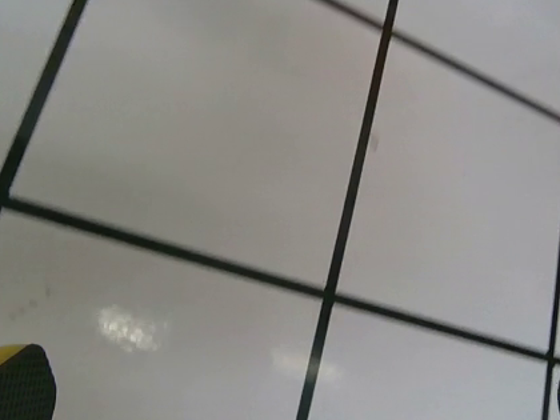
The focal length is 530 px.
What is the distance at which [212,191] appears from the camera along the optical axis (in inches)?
6.31

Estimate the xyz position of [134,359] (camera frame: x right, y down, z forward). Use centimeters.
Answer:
(-3.9, 4.0, 14.7)

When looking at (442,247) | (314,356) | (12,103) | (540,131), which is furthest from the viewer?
(540,131)

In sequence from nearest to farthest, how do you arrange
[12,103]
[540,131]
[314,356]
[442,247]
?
1. [12,103]
2. [314,356]
3. [442,247]
4. [540,131]

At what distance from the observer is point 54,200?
0.143m

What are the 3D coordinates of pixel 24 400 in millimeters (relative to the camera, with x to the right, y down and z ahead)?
(-42, 31, 90)

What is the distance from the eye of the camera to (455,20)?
8.10 inches

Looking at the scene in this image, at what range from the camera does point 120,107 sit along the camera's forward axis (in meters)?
0.153

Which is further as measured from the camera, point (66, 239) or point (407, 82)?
point (407, 82)

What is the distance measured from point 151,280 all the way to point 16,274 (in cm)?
3.4

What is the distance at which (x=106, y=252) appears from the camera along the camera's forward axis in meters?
0.147

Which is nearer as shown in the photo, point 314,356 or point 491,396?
point 314,356

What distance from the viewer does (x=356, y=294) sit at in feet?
0.572

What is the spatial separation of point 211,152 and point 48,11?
61 millimetres

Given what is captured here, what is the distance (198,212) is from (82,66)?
53 mm

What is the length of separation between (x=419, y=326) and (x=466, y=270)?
29 millimetres

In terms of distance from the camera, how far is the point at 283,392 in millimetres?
161

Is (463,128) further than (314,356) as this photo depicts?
Yes

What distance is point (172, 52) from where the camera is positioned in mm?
160

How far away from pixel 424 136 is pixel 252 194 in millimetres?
72

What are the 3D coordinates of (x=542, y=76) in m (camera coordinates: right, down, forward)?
(0.114, -0.058, 0.221)

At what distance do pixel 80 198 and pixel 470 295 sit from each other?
0.136 m

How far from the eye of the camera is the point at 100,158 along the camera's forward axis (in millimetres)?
149
